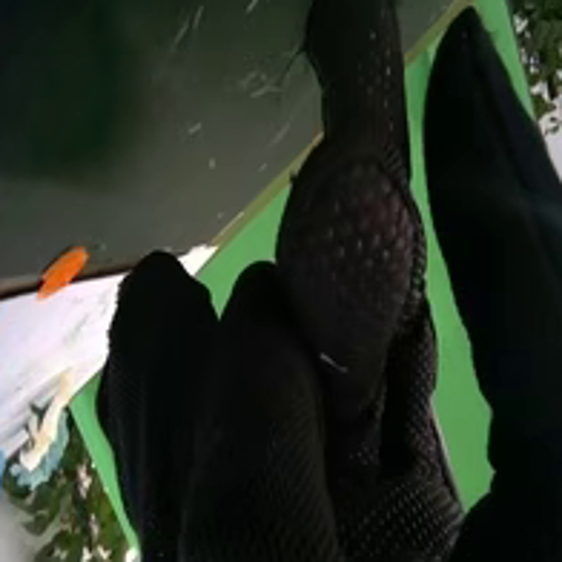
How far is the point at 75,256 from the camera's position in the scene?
0.400ft

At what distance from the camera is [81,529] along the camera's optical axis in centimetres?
272.6

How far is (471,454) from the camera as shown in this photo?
4.346 ft

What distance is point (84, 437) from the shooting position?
136.4 cm

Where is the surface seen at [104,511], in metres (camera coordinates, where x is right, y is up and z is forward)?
(-1.509, -1.115, 2.819)

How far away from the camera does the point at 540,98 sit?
221.8 cm

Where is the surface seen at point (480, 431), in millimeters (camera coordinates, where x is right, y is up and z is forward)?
(843, -358, 1329)

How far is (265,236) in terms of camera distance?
1287 mm

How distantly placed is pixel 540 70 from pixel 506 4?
59.48 inches

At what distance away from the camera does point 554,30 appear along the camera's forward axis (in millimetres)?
2204

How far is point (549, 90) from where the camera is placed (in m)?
2.21

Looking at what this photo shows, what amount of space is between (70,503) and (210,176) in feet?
10.54

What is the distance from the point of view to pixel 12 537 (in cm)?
252.8

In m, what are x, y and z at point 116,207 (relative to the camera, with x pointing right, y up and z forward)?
(-0.058, 0.015, 0.117)
